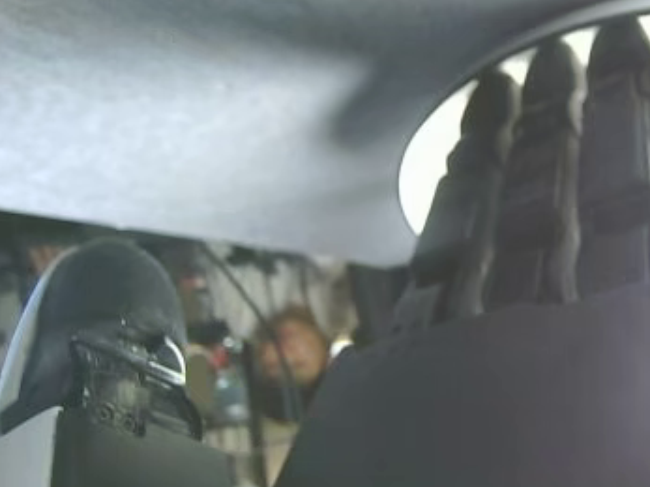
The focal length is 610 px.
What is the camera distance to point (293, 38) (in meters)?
0.165

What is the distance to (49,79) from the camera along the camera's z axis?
176 mm

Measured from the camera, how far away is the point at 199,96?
0.197 m

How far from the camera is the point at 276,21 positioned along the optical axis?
15.6 centimetres

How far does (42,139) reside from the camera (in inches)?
8.51

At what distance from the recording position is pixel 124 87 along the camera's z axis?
185 mm

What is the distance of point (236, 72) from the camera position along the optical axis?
0.183 m

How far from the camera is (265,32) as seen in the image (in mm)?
162

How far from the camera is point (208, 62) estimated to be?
0.576ft
